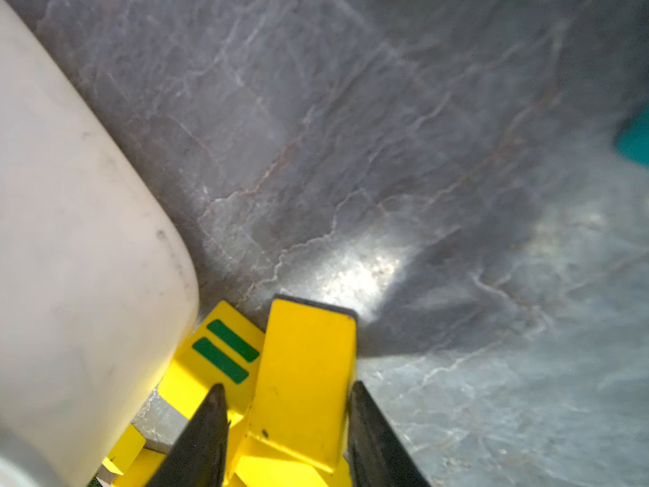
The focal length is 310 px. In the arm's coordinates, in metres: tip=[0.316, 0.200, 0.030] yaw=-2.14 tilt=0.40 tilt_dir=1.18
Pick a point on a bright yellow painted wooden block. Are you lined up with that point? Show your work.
Bright yellow painted wooden block: at (307, 359)
Where the gripper would land: (285, 403)
Offset right in the picture ≈ 0.005 m
Offset up in the picture ≈ 0.015 m
Picture right, in the arm's axes = (cos(yaw), sin(yaw)) = (cos(-2.14), sin(-2.14)) = (-0.539, -0.842)
Picture up, in the arm's axes = (-sin(yaw), cos(yaw)) = (0.842, -0.539)
Move = offset right · picture right + offset up · picture up = 0.005 · (-0.539, -0.842) + 0.015 · (0.842, -0.539) = (0.010, -0.012) m
Goal = tip + move = (0.316, 0.200) + (0.010, -0.012) = (0.326, 0.188) m
Distance to move = √(0.010² + (-0.012)²) = 0.016 m
Lined up (within 0.02 m)? 0.016 < 0.02, so yes
